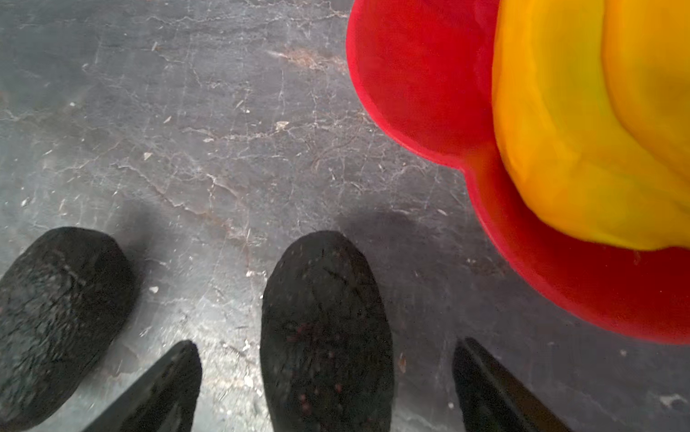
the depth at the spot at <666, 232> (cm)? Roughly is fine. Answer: 10
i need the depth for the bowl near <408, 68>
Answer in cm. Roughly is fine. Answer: 13
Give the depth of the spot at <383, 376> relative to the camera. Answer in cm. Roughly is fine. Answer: 12
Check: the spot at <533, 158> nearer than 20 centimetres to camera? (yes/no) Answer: yes
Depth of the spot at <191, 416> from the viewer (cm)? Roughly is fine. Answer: 9
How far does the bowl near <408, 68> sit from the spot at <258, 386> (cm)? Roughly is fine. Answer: 16
